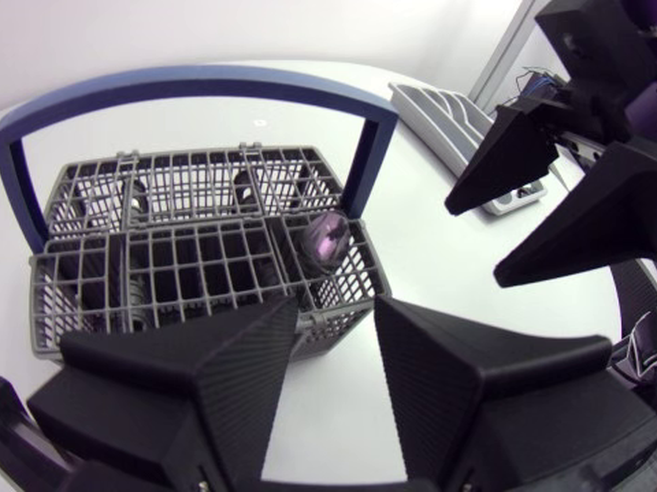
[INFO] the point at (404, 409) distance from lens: 73 millimetres
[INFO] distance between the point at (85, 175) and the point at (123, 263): 87 millimetres
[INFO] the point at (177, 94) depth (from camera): 100 millimetres
